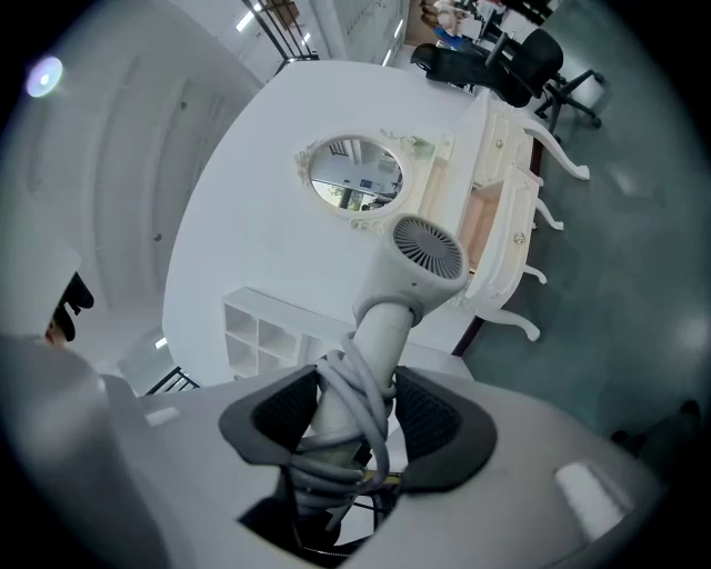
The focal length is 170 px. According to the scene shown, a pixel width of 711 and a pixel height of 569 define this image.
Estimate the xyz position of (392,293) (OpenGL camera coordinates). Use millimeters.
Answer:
(23, -6, -102)

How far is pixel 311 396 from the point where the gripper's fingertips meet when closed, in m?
0.031

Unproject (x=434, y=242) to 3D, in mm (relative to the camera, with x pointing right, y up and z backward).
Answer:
(55, 29, -109)

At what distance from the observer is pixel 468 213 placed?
1.842ft

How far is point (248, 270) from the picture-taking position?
1.154 m

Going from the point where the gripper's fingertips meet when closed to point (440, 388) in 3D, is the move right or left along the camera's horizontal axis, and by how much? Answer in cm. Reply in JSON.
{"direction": "right", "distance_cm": 5.0}

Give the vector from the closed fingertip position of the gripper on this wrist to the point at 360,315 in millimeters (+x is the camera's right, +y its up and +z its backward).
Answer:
(10, 32, -6)

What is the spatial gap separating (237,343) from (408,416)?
1.566m

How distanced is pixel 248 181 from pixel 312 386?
134.8 cm

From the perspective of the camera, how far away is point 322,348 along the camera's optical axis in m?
1.213

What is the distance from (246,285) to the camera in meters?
1.194

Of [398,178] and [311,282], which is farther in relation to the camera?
[311,282]

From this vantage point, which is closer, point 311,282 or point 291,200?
point 291,200

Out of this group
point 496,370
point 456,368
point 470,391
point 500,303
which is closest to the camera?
point 470,391

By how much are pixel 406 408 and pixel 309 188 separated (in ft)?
3.534

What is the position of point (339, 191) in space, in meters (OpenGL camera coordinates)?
(-0.100, 0.558, -0.933)

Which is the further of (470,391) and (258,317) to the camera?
(258,317)

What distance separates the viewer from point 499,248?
37.2 cm

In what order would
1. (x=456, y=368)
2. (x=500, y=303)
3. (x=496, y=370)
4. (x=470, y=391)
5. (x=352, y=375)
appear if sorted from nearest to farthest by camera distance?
(x=470, y=391), (x=352, y=375), (x=500, y=303), (x=496, y=370), (x=456, y=368)

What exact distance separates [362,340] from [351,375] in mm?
22

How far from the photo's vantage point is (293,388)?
0.078 metres

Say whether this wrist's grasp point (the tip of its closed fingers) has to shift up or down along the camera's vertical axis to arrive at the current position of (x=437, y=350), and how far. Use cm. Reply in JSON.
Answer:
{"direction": "down", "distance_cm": 48.2}

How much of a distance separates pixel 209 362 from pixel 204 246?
1.516m

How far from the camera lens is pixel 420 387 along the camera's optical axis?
76mm

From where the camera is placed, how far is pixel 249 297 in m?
1.098

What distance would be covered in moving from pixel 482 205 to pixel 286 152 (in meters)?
1.127

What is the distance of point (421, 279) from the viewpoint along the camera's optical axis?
0.094 m
